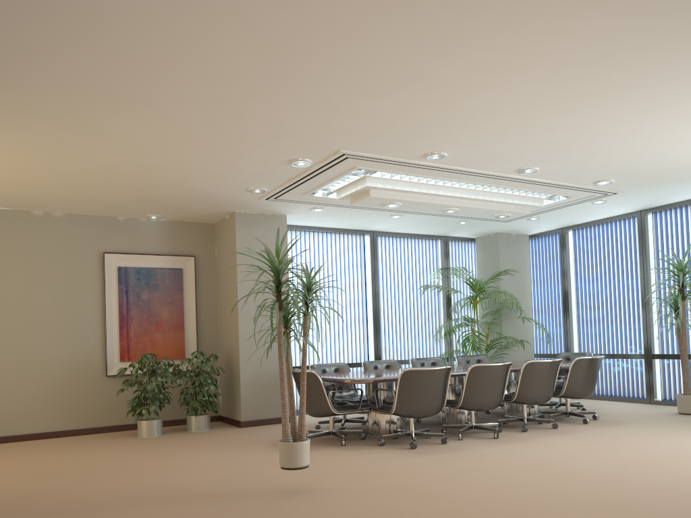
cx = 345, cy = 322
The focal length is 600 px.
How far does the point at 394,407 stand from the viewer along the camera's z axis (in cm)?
630

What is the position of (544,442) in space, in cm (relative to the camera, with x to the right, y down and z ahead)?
(212, 128, 634)

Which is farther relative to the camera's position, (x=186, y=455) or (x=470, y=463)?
(x=186, y=455)

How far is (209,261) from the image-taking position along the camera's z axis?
912cm

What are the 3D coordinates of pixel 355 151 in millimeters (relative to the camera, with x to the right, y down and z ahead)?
(97, -1699, 5916)

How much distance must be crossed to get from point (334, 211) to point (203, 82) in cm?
447

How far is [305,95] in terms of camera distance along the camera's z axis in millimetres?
4527

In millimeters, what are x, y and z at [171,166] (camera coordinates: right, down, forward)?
(-1807, -1623, 6188)

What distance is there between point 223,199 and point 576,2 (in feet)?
17.0

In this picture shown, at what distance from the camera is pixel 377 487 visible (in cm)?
469

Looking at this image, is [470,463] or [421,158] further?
[421,158]

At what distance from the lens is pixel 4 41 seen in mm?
3585

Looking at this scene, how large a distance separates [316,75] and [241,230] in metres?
4.44

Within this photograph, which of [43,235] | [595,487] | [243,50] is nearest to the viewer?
[243,50]

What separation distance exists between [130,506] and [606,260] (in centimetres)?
859

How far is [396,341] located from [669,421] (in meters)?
4.55

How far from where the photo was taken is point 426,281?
11.0 meters

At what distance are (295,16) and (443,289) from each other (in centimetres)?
805

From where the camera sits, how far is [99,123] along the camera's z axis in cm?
495

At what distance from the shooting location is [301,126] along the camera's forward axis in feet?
17.0

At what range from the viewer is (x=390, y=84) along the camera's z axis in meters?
4.39

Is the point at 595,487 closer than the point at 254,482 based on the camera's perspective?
Yes

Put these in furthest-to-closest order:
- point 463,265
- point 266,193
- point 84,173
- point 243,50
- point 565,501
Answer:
point 463,265
point 266,193
point 84,173
point 565,501
point 243,50
